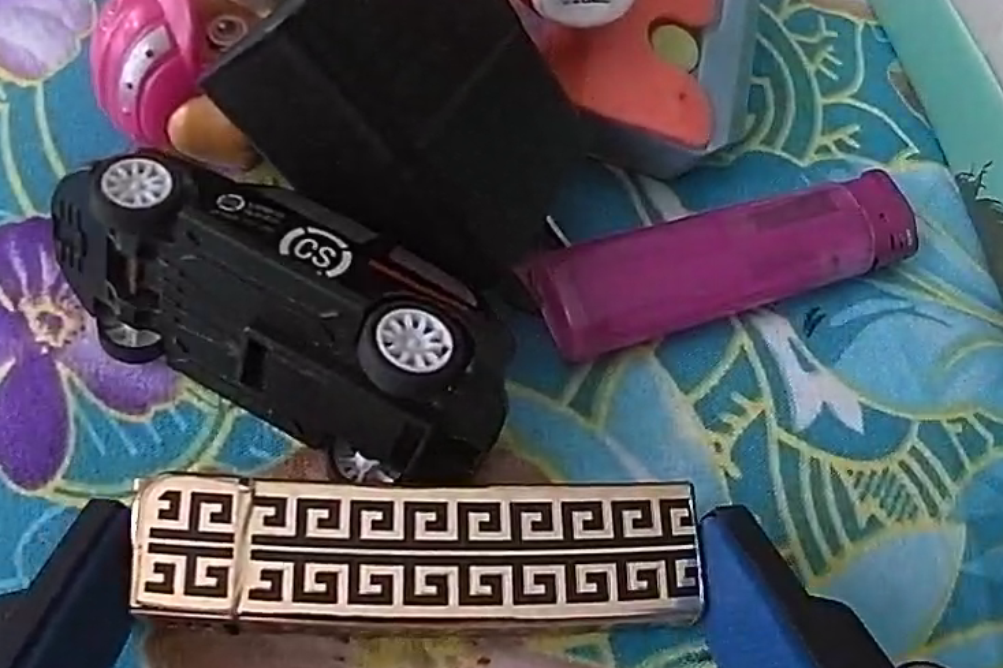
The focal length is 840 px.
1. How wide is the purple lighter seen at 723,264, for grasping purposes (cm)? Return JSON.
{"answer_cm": 2.0}
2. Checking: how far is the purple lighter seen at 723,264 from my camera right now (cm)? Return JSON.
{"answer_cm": 13.9}
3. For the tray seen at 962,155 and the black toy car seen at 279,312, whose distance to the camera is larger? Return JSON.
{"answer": "tray"}
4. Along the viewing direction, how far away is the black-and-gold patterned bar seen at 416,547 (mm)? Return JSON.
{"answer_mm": 109}
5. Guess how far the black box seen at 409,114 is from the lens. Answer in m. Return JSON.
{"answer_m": 0.112}
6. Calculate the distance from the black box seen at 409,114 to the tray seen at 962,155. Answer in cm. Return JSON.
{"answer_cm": 13.1}
